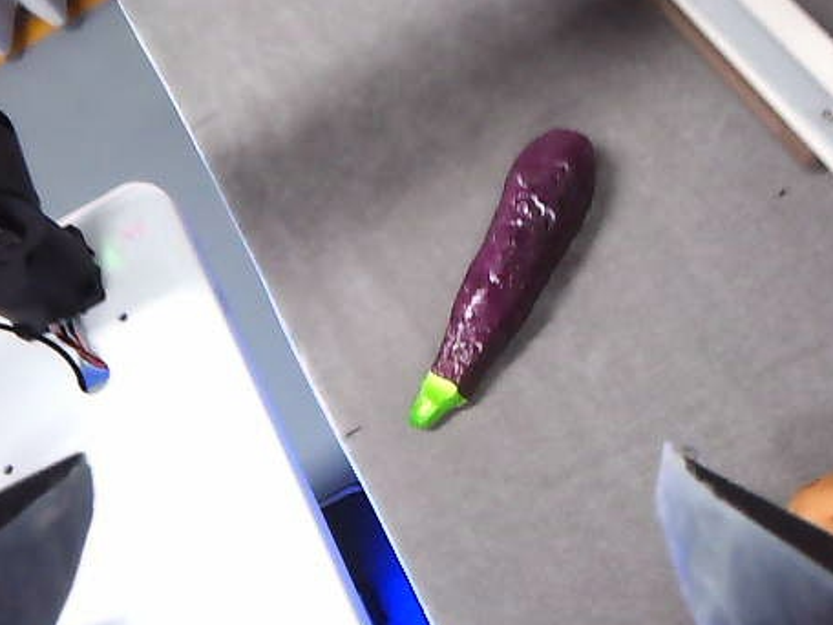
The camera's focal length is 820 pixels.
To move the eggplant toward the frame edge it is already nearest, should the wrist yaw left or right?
Left

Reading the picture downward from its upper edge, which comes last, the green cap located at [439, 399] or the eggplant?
The green cap

